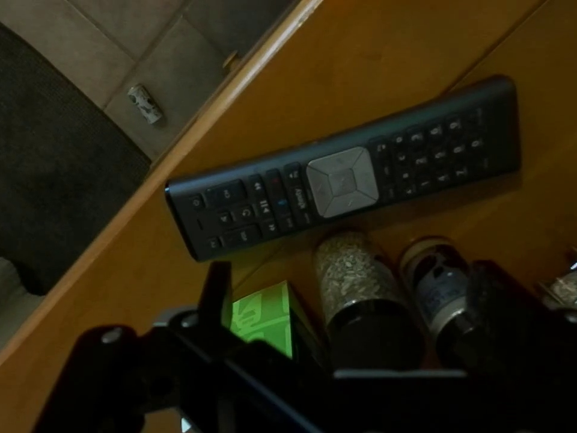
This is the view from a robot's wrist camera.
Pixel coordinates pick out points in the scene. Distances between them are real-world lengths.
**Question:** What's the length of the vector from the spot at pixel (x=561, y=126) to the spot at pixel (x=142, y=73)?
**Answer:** 42 inches.

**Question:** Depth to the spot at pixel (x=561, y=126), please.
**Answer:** 10 inches.

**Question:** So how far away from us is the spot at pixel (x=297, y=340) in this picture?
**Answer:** 9 inches.

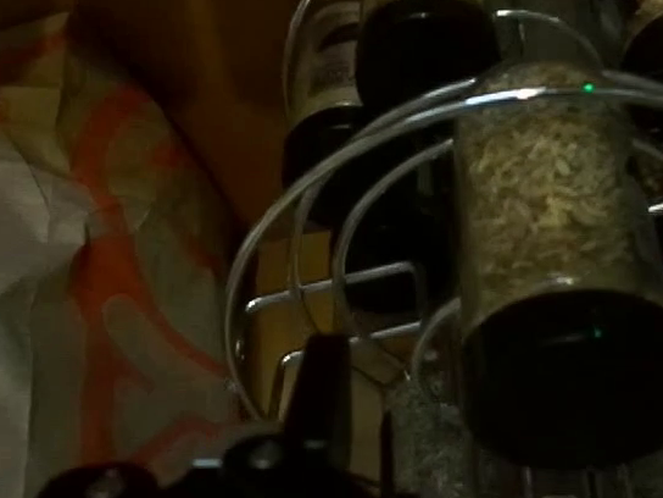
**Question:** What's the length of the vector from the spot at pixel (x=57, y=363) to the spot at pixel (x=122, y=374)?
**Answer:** 1 inch.

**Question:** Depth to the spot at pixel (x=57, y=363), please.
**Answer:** 11 inches.

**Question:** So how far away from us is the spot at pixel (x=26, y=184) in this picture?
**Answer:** 12 inches.

